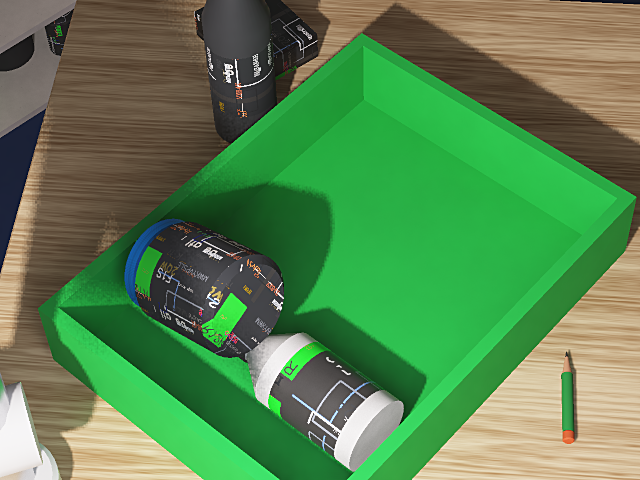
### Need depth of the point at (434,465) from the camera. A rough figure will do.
1.2 m

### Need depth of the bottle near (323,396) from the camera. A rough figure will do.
1.2 m

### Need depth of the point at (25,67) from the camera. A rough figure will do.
2.6 m

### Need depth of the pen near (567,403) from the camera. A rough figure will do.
1.2 m

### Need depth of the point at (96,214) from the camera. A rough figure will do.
1.4 m

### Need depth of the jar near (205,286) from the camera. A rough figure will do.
1.2 m

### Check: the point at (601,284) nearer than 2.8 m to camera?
yes

